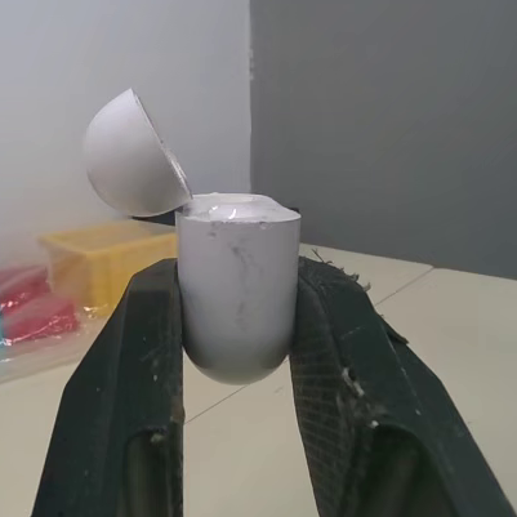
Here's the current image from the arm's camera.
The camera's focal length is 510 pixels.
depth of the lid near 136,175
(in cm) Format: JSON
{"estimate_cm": 8.2}
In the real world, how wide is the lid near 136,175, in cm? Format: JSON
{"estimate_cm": 1.4}
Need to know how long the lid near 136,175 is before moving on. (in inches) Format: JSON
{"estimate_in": 0.8}
